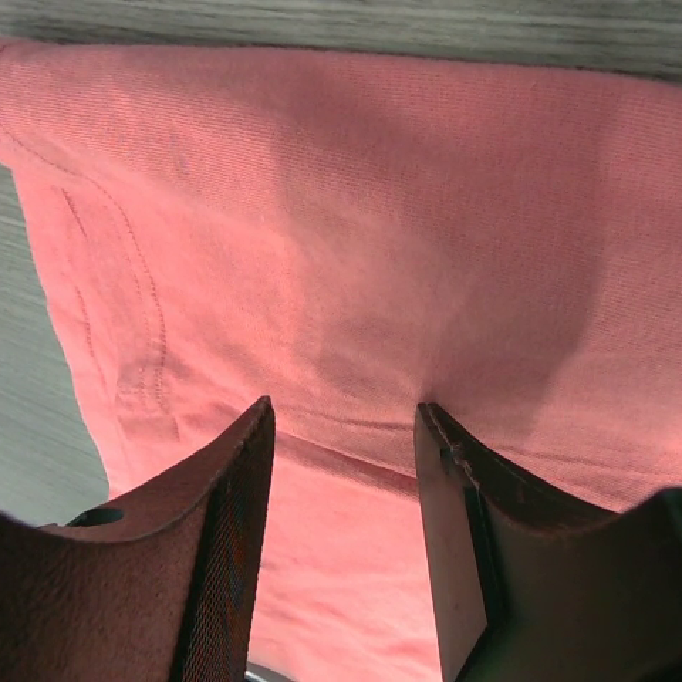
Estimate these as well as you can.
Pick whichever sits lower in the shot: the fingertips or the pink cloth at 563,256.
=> the fingertips
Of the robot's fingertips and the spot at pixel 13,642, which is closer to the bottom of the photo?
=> the spot at pixel 13,642
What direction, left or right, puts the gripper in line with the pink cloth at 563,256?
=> right
